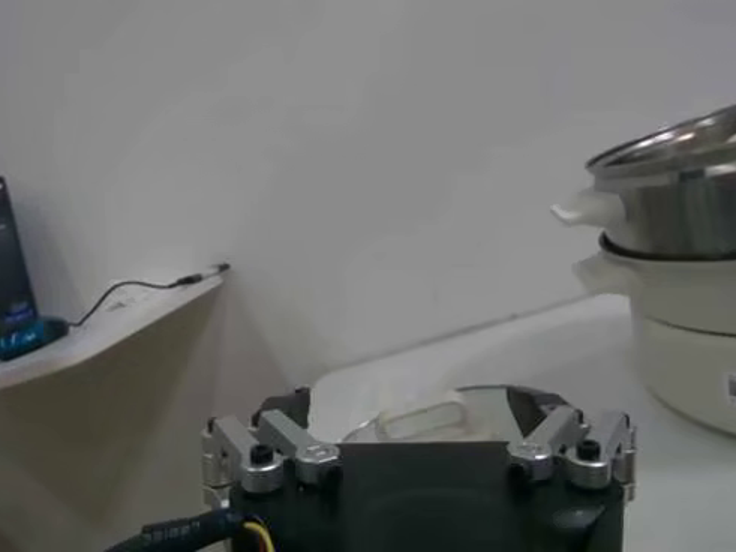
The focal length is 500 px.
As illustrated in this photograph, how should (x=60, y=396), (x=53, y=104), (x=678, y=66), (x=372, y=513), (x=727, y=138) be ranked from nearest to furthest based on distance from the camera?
(x=372, y=513)
(x=727, y=138)
(x=678, y=66)
(x=53, y=104)
(x=60, y=396)

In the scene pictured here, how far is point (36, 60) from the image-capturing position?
76.4cm

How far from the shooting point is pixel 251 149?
2.454 feet

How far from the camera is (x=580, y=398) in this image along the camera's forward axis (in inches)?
18.77

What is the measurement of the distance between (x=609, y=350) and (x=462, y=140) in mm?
345

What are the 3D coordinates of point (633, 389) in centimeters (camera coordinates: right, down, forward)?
(25.3, 10.8, 46.1)

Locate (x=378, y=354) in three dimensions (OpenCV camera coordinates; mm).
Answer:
(17, 126, 792)

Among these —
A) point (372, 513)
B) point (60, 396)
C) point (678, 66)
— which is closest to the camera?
point (372, 513)

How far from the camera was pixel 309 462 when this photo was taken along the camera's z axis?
0.159 m

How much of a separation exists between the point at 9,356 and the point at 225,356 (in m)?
0.329

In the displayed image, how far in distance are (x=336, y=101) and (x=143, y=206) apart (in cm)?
35.0

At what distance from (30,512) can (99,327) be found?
0.627m

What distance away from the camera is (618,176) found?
0.363 m

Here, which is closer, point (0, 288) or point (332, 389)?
point (332, 389)

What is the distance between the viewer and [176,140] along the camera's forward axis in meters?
0.761

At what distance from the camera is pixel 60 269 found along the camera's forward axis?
83.6 centimetres

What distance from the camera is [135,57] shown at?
0.743m

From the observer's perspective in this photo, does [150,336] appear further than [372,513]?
Yes

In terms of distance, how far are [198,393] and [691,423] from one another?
0.726 meters

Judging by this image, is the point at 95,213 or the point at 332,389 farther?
the point at 95,213

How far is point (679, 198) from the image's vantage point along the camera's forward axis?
1.044 feet

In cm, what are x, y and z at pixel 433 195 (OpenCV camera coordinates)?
(9.7, -11.7, 72.5)

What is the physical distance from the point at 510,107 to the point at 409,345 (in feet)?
1.249
